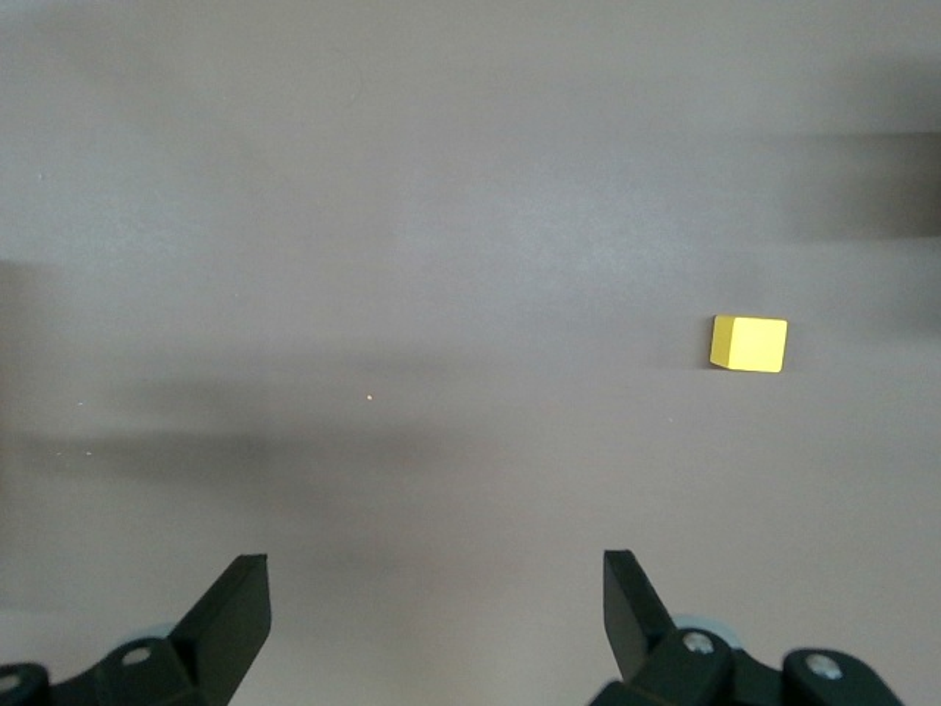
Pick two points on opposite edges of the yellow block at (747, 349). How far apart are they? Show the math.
Real span ≈ 4.8 cm
Edges: (746, 369), (750, 318)
Span in the image = √((750 − 746)² + (369 − 318)²) = 51 px
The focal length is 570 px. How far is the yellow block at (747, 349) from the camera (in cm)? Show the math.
Distance from the camera = focal length × real span ÷ span in the image = 570 × 4.8 ÷ 51 = 53.6 cm
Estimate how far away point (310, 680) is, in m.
0.637
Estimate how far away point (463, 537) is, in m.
0.610
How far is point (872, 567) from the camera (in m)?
0.597
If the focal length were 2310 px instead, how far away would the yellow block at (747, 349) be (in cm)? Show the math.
Distance from the camera = focal length × real span ÷ span in the image = 2310 × 4.8 ÷ 51 = 217.4 cm
